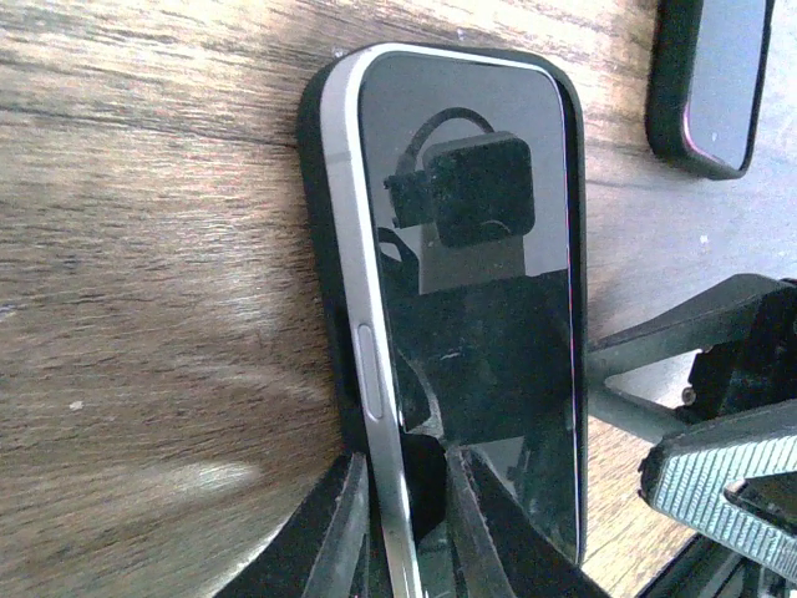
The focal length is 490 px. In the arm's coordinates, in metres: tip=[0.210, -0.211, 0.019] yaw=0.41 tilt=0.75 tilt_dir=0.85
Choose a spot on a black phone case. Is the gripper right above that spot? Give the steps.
Black phone case: at (668, 123)
Where the gripper would land: (406, 481)
Error right in the picture ≈ 0.118 m
Error up in the picture ≈ 0.083 m
Picture right, in the arm's axes = (cos(yaw), sin(yaw)) = (cos(0.41), sin(0.41)) = (0.917, 0.399)
Picture up, in the arm's axes = (-sin(yaw), cos(yaw)) = (-0.399, 0.917)
Move = error right × picture right + error up × picture up = 0.118 × (0.917, 0.399) + 0.083 × (-0.399, 0.917) = (0.075, 0.123) m
Target = tip + move = (0.210, -0.211) + (0.075, 0.123) = (0.285, -0.088) m
Length of the move = √(0.075² + 0.123²) = 0.144 m
Lined up (within 0.02 m)? 0.144 ≥ 0.02, so no
